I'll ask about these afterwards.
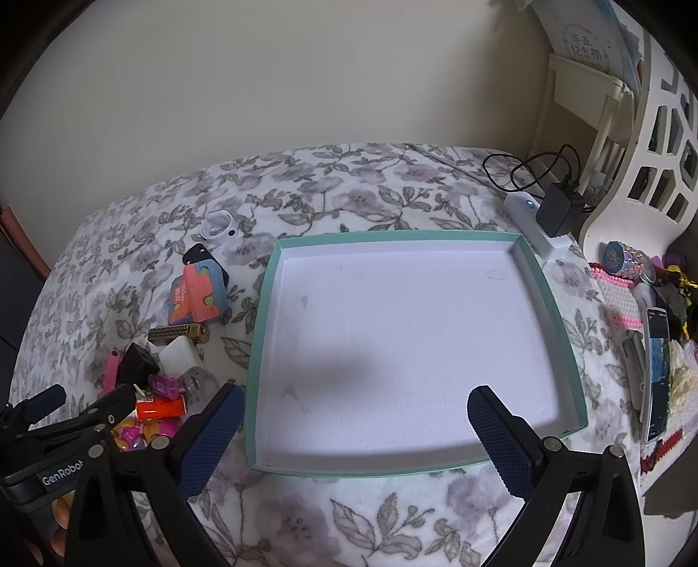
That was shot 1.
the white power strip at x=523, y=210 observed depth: 30.5 cm
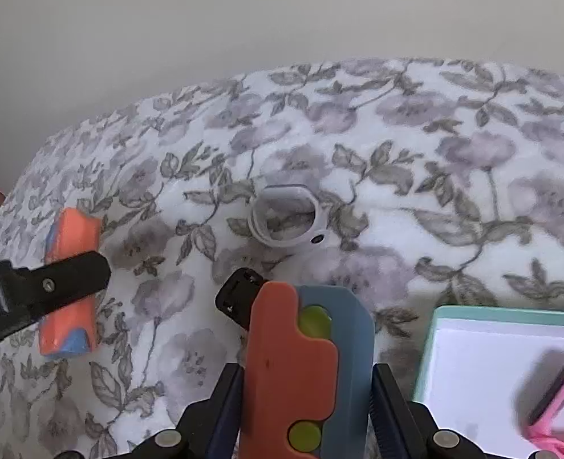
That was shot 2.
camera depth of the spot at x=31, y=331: 32.5 cm
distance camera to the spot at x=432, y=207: 24.0 cm
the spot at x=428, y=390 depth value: 16.9 cm
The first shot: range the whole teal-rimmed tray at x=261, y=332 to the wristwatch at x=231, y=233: 18.2 cm
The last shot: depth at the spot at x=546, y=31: 27.4 cm
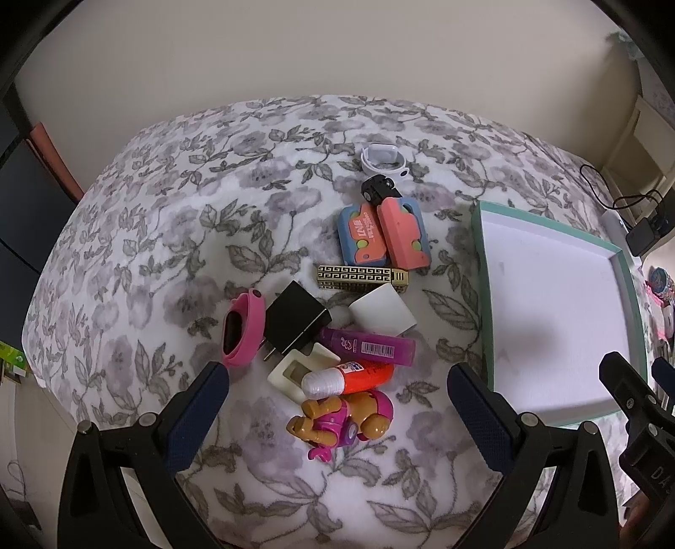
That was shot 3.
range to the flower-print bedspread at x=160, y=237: 29.0 cm
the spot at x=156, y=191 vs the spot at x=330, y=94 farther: the spot at x=330, y=94
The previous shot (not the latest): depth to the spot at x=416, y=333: 19.4 cm
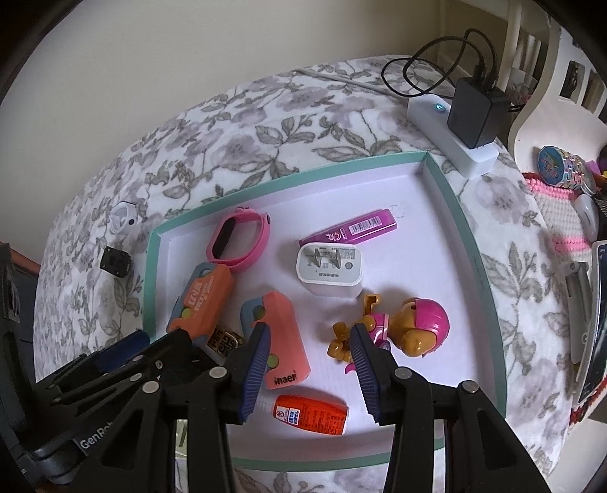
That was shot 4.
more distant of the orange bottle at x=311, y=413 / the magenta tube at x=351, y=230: the magenta tube
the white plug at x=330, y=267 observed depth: 14.5 cm
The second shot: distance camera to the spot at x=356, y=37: 38.0 cm
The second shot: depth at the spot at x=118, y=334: 27.3 cm
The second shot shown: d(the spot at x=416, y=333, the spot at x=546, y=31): 38.6 cm
